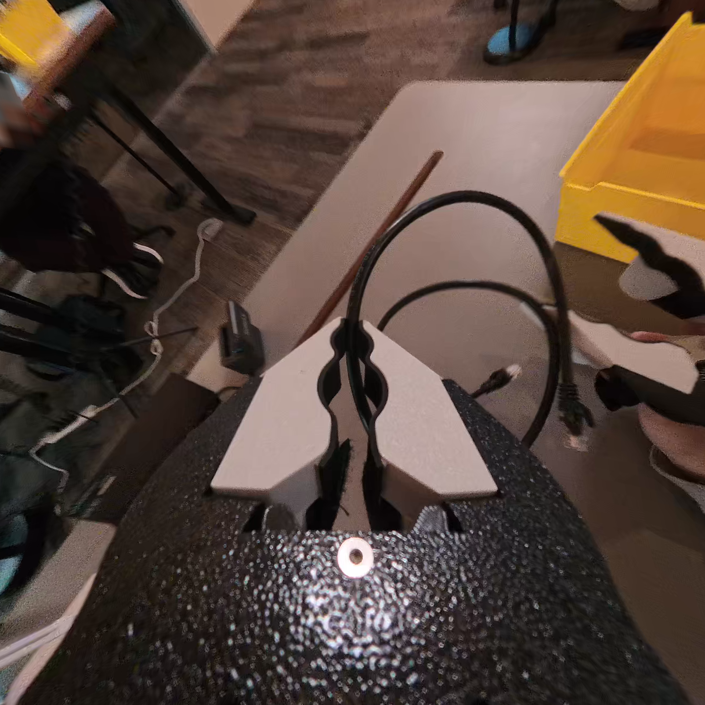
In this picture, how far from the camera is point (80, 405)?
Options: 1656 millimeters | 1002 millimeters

1656 millimeters

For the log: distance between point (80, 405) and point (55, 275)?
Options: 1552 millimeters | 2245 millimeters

1552 millimeters

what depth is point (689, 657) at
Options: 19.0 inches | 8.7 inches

8.7 inches

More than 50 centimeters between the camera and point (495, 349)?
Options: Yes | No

No

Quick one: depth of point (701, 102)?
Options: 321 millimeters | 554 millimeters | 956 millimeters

321 millimeters

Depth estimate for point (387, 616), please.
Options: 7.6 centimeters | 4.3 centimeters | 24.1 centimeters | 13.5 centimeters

4.3 centimeters

